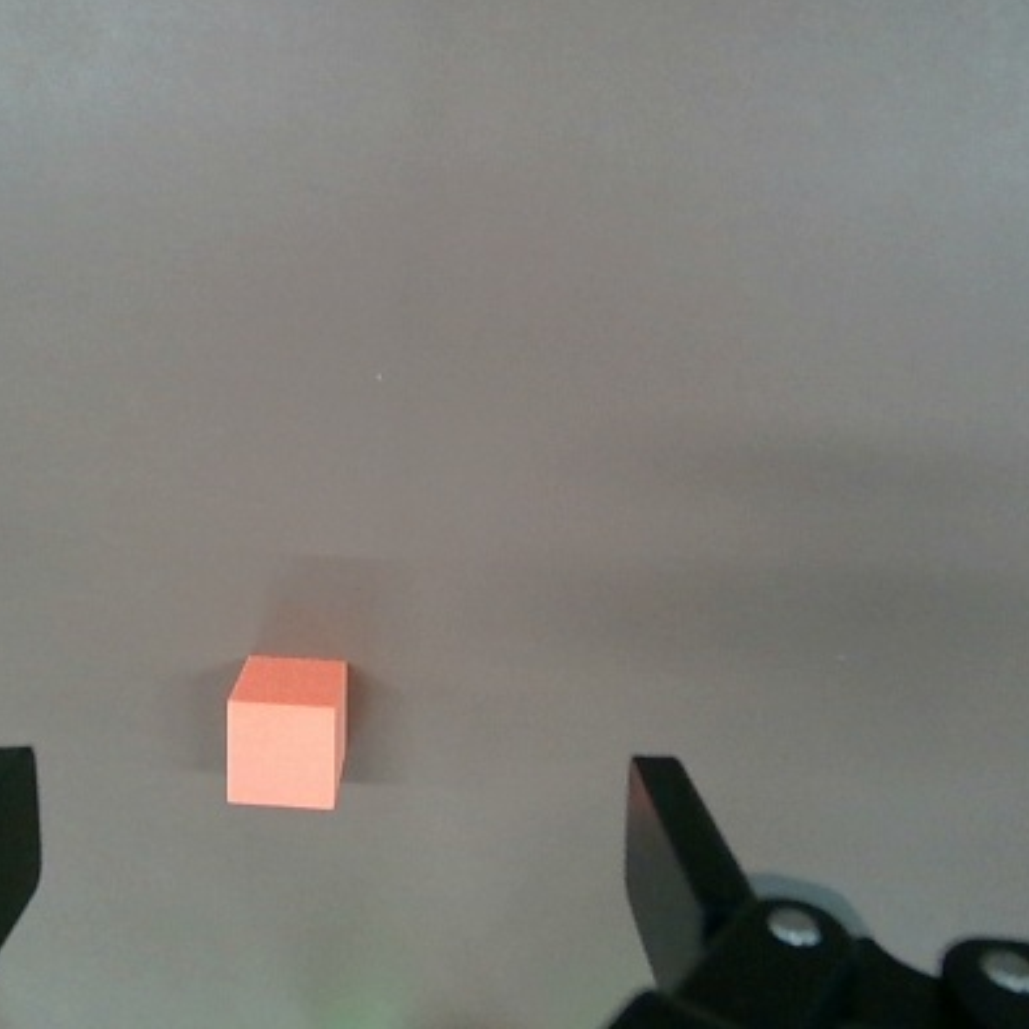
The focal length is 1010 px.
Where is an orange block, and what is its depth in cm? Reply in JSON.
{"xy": [288, 703], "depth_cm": 56.0}
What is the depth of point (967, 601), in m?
0.59
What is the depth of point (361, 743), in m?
0.62
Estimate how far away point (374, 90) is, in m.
0.54
